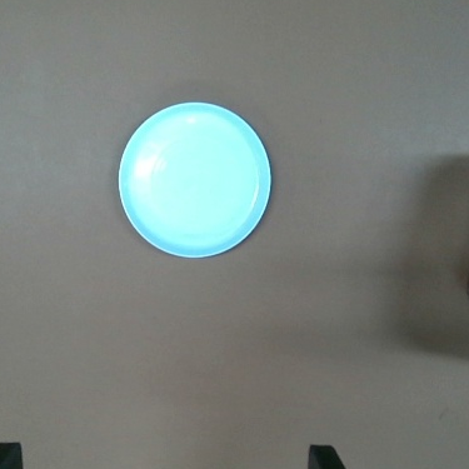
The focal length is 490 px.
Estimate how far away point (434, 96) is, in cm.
58.0
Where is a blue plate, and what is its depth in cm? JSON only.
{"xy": [195, 176], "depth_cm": 60.1}
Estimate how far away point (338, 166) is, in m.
0.60
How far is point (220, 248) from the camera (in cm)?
60.8
